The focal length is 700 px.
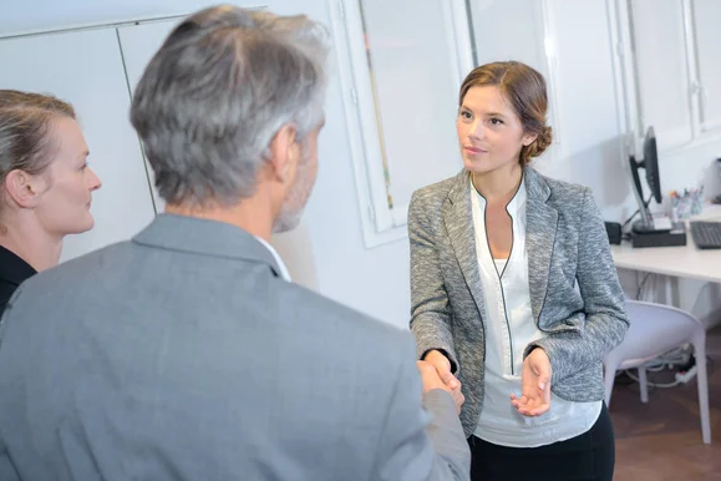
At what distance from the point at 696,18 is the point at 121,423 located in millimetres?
4067

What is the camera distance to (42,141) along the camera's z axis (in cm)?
138

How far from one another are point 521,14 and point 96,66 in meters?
1.97

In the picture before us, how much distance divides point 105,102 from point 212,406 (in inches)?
71.7

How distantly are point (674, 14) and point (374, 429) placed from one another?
3778 millimetres

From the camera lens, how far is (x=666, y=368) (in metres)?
3.62

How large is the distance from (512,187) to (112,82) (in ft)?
4.54

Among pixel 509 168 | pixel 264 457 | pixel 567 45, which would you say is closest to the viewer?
pixel 264 457

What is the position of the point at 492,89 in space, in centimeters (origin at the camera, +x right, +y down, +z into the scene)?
(31, -36, 168)

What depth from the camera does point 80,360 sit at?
0.76 metres

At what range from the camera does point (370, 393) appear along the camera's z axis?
0.72 metres

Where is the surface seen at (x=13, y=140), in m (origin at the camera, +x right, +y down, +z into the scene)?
(-0.66, -0.19, 1.33)

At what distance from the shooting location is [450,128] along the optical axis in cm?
310

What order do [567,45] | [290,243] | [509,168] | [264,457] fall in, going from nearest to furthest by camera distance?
[264,457] < [509,168] < [290,243] < [567,45]

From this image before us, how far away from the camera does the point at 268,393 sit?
0.71 metres

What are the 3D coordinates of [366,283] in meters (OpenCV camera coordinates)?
(0.03, 0.18, 2.93)

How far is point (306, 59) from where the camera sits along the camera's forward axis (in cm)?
81

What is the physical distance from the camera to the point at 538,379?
1.45 metres

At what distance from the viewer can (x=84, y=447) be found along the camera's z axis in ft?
2.51

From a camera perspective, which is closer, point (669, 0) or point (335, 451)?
point (335, 451)

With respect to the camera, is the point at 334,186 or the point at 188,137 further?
the point at 334,186

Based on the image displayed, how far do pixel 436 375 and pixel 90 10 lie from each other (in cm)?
180
